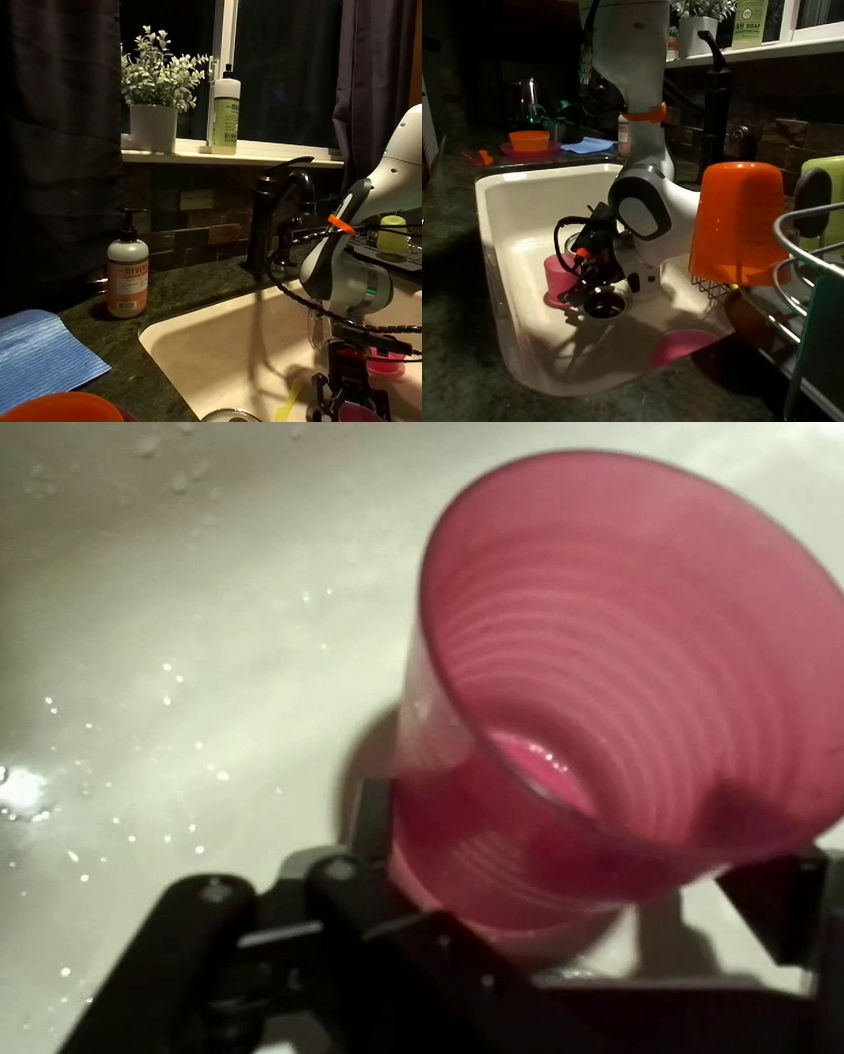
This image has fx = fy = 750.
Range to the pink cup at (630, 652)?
158 millimetres

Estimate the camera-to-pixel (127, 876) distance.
160 millimetres

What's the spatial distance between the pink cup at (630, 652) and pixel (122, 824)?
117 millimetres

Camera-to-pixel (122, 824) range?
165 millimetres

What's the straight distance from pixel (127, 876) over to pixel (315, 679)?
67 millimetres

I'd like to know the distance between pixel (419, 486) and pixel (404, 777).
116 millimetres

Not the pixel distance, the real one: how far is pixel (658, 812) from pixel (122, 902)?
117 millimetres

